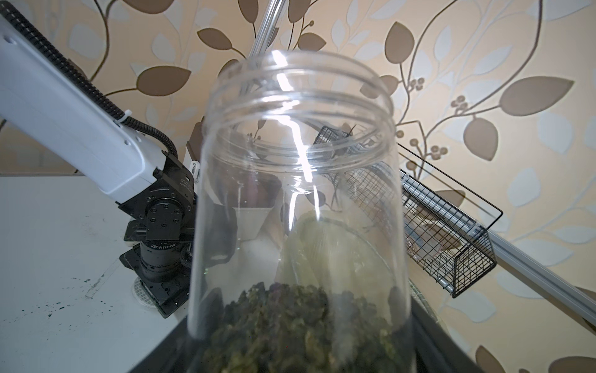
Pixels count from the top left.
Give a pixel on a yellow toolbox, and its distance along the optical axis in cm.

I don't see any yellow toolbox in this image.

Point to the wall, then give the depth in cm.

[483, 48], 45 cm

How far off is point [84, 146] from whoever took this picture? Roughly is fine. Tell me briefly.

The distance from the camera to point [84, 146] is 20 cm.

